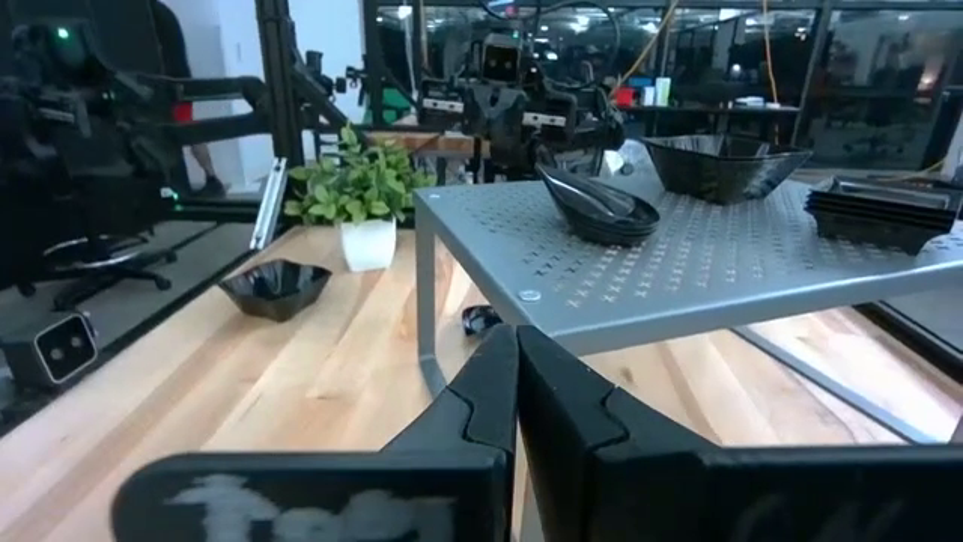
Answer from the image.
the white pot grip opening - 60 millimeters
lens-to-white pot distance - 581 millimeters
